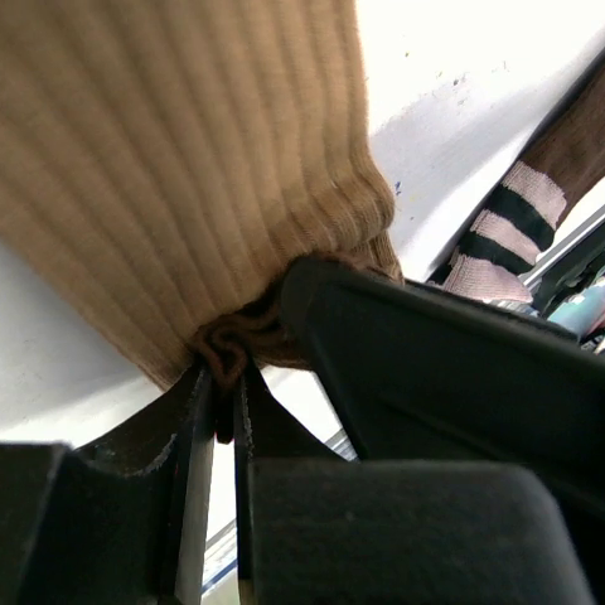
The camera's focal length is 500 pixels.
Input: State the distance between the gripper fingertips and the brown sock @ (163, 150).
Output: Approximately 75 mm.
